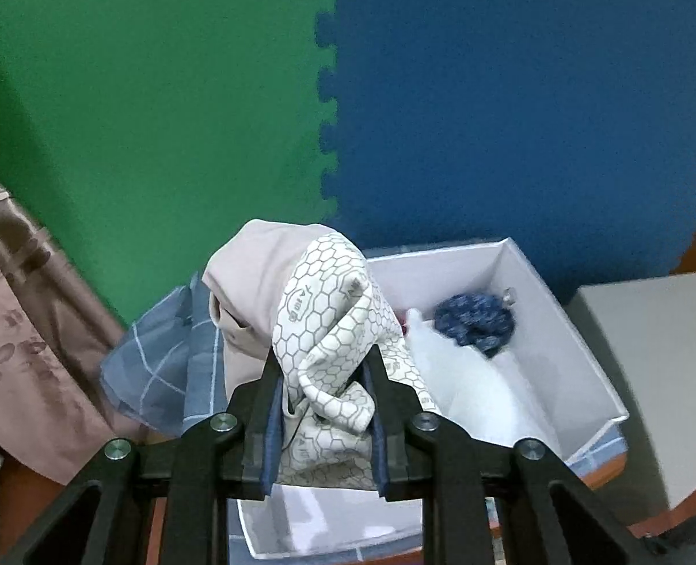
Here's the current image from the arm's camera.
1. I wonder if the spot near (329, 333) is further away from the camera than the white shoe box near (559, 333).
no
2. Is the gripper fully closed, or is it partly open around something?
The gripper is partly open, with fabric held between its jaws.
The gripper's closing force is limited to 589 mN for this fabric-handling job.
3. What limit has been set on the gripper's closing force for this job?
589 mN
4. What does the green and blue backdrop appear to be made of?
It appears to be made of interlocking foam mats.
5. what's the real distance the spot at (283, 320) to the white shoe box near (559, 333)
roughly 28.1 cm
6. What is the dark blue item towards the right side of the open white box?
It is a bunched, dark blue item that looks like a piece of gathered fabric.
